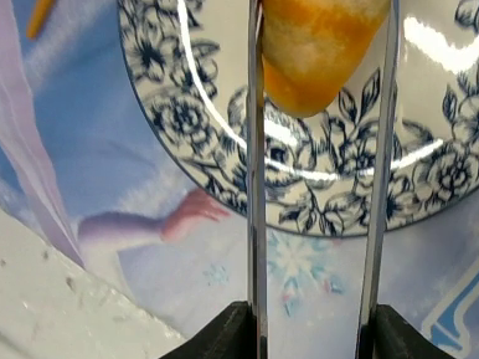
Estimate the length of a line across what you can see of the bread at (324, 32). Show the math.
True size ≈ 4.6 cm
Edge pixels: (263, 32), (375, 32)
Size in the image = 375 - 263 = 112 px
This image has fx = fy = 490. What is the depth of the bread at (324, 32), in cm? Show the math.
Depth = focal length · true size / size in the image = 490 · 4.6 / 112 = 20.1 cm
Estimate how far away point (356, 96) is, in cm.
24.5
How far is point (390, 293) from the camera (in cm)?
27.3
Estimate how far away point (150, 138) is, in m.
0.282
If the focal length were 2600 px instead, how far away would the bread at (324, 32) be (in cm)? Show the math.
Depth = focal length · true size / size in the image = 2600 · 4.6 / 112 = 106.8 cm
